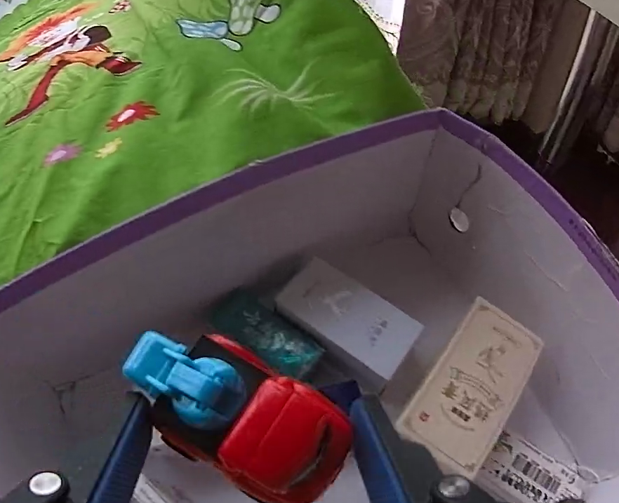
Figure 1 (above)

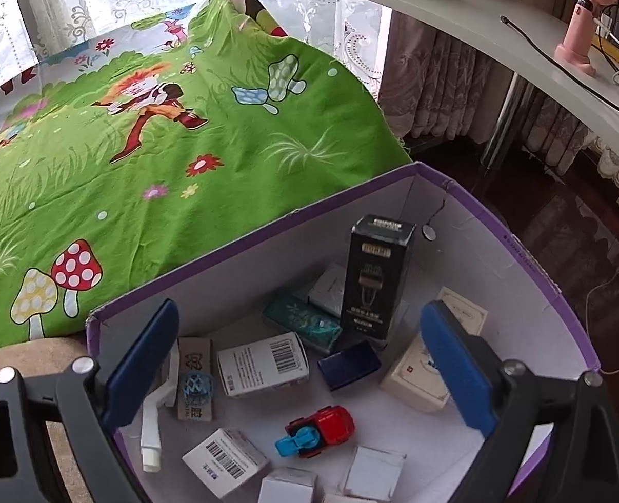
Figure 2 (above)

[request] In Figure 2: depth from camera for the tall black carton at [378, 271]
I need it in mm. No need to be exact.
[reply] ~214 millimetres
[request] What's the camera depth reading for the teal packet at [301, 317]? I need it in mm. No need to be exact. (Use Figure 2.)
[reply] ~274 millimetres
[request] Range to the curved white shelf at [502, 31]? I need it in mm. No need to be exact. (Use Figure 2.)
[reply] ~276 millimetres
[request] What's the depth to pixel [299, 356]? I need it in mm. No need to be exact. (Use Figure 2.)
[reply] ~245 millimetres
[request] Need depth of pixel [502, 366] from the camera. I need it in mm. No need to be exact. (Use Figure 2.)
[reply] ~71 millimetres
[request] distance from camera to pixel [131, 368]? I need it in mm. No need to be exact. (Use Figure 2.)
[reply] ~74 millimetres
